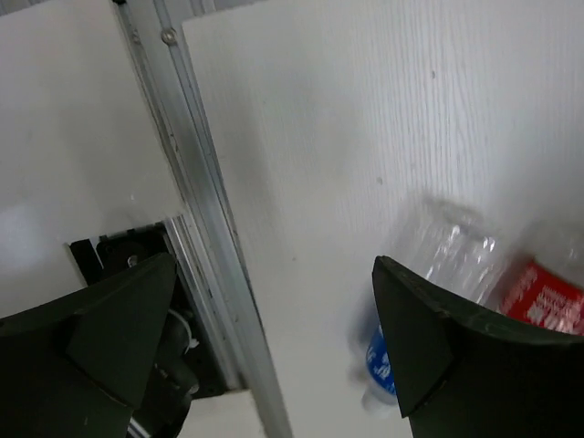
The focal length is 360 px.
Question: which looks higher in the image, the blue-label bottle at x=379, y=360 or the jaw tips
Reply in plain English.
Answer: The jaw tips are higher in the image.

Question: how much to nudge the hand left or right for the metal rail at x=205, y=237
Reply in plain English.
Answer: The arm's lateral step to align the jaws with the metal rail at x=205, y=237 is 7.1 centimeters left.

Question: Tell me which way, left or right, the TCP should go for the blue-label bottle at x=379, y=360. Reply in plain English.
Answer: Relative to my fingers, the blue-label bottle at x=379, y=360 is on my right.

